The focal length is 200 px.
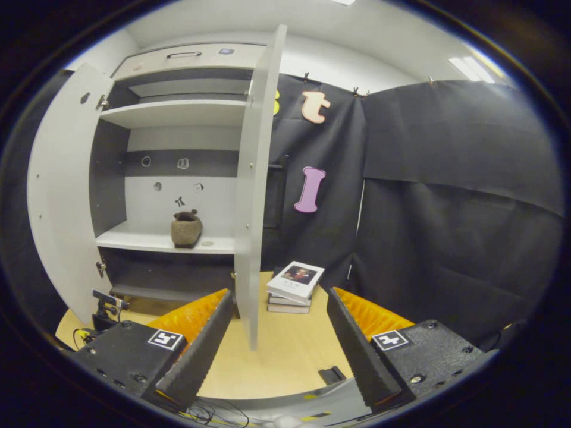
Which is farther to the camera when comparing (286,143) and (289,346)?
(286,143)

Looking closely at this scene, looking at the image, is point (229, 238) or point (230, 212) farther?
point (230, 212)

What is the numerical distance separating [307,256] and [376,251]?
45.6cm

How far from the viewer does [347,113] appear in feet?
3.621

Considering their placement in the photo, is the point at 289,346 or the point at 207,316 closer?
the point at 207,316

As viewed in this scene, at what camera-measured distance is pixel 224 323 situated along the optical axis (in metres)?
0.110

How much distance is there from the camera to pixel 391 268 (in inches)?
38.53

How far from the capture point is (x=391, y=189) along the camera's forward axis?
99.9 centimetres

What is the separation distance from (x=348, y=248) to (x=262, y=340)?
97.3 centimetres

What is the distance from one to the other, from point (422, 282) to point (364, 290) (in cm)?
47.4

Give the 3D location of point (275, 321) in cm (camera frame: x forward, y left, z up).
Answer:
(59.0, 3.4, -44.5)

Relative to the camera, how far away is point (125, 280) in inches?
18.06

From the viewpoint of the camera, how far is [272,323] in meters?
0.578

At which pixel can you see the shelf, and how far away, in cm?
(149, 239), 48.1 cm

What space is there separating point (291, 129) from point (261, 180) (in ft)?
3.147

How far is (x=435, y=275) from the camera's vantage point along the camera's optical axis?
70.7 cm

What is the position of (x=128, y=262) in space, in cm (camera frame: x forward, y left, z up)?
(56.8, 65.0, -22.5)

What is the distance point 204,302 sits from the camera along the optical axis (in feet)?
0.379
